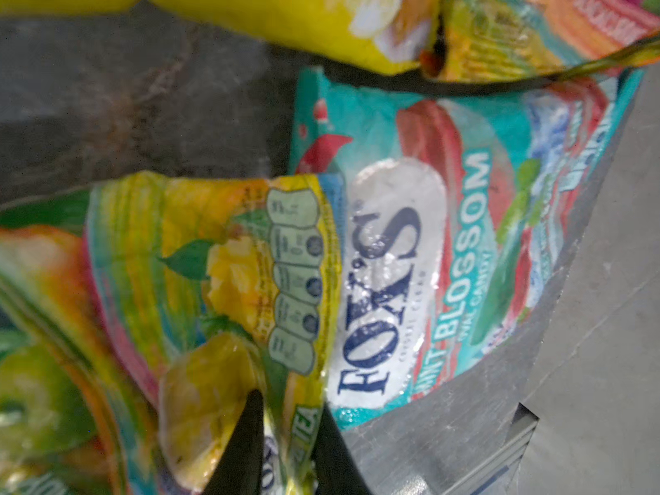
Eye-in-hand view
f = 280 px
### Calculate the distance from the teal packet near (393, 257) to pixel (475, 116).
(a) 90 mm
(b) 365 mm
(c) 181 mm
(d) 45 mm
d

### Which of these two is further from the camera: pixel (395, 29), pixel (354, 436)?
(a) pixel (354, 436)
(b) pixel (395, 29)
a

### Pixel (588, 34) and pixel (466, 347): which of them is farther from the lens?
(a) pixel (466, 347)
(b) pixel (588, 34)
a

